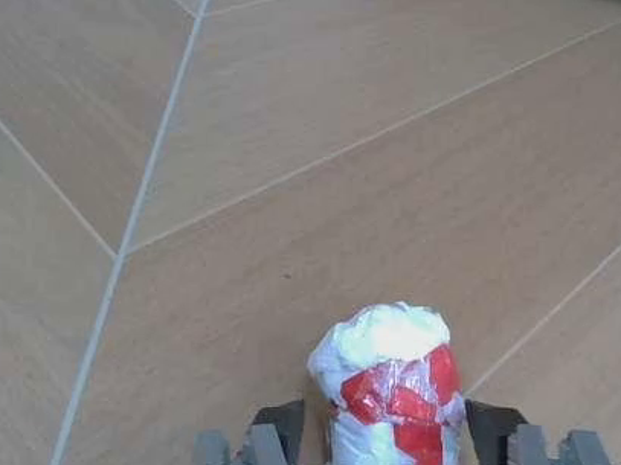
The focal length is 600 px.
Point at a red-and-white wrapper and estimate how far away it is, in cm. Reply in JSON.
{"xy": [383, 363], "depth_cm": 20.4}
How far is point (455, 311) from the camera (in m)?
0.29
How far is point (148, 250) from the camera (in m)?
0.27
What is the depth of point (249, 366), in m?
0.25
